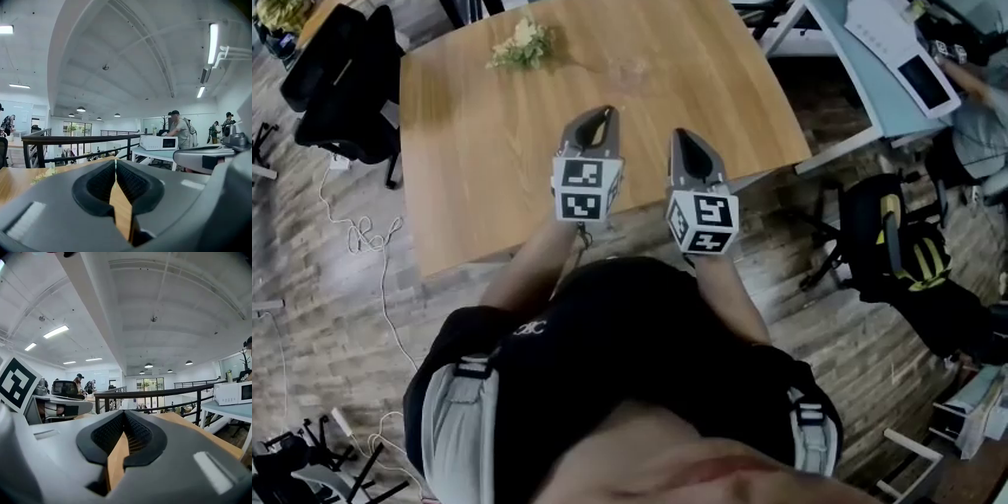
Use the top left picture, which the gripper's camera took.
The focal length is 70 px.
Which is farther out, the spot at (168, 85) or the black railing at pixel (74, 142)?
the spot at (168, 85)
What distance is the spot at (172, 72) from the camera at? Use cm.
256.5 cm
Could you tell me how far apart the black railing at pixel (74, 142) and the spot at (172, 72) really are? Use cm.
405.1 cm
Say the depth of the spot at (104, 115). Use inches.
275.6 in
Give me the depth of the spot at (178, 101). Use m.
4.784 m
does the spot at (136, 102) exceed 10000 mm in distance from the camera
no
